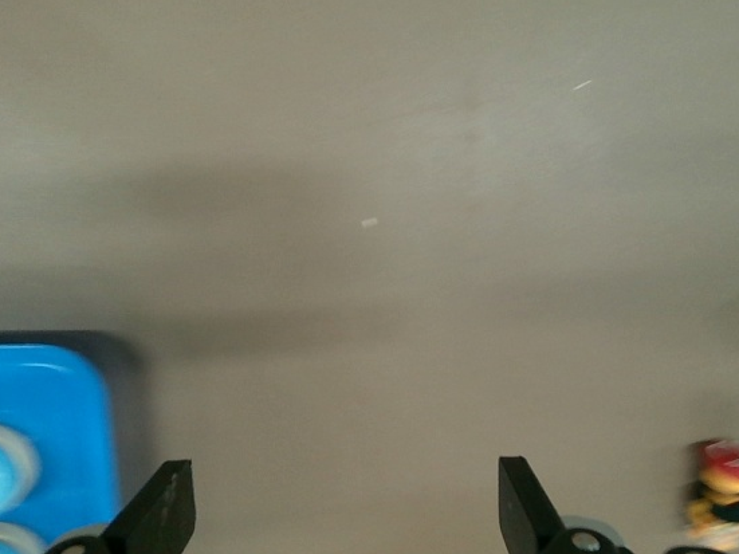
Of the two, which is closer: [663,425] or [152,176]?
[152,176]

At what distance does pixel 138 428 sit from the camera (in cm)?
36.7

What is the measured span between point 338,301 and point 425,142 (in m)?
0.121

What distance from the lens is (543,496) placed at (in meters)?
0.122

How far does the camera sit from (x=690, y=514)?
399 millimetres

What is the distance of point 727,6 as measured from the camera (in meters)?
0.332

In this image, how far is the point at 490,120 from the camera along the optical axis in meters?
0.338

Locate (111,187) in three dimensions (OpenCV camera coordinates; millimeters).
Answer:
(-164, -57, 332)

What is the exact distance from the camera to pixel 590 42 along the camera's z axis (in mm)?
332

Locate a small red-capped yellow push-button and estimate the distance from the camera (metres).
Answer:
[727,488], 0.374 metres

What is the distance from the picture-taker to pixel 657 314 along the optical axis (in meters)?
0.375

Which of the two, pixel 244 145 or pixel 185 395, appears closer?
pixel 244 145

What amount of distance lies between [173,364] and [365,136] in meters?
0.202

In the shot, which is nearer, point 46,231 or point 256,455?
point 46,231

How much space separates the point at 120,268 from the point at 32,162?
0.082 m

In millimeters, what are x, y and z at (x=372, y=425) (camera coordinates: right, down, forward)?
(2, 109, 379)

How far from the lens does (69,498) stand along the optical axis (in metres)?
0.372

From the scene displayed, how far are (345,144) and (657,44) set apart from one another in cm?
21.6
